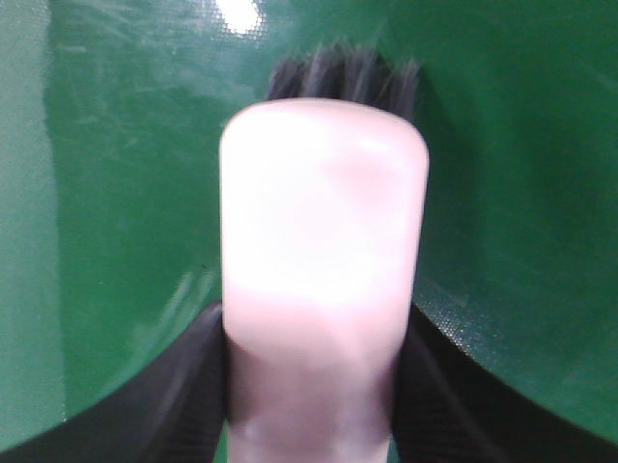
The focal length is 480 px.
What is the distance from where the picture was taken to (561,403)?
0.165 metres

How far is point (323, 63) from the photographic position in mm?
124

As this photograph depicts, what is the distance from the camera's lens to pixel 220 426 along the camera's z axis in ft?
0.228

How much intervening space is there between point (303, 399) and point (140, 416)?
0.134ft

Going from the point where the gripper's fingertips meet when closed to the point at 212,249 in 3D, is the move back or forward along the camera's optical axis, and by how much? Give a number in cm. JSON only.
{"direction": "forward", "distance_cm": 3.7}

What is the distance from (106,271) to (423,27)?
12.7 centimetres

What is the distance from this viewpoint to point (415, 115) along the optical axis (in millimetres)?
131

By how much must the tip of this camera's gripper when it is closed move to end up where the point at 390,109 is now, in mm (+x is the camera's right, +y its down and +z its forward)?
(22, -59, 8)

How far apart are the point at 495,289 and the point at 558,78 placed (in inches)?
2.52

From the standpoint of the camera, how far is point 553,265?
0.142 metres

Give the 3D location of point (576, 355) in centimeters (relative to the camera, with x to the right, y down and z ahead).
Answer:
(8.6, 4.5, 15.5)

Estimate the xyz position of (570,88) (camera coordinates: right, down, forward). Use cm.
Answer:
(6.7, -3.3, 12.3)

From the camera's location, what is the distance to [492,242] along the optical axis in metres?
0.143

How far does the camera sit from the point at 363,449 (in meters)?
0.105

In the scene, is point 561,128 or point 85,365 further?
point 85,365

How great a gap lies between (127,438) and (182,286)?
0.339 ft

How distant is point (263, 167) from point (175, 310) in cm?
9.4

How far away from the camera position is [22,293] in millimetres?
175

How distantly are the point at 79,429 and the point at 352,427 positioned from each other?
0.186ft

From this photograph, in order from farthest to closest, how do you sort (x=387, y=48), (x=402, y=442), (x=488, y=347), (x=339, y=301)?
1. (x=488, y=347)
2. (x=387, y=48)
3. (x=339, y=301)
4. (x=402, y=442)

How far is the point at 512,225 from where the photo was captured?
0.457 ft

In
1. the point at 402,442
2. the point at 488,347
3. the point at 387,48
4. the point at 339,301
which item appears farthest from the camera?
the point at 488,347

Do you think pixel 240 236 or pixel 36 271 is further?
pixel 36 271

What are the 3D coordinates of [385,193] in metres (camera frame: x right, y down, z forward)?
(0.015, -0.005, 0.095)

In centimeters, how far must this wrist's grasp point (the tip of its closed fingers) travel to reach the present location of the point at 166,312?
7.1

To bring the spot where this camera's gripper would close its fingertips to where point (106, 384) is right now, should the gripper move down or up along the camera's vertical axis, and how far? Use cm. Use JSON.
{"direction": "down", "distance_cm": 3.6}

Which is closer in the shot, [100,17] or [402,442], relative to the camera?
[402,442]
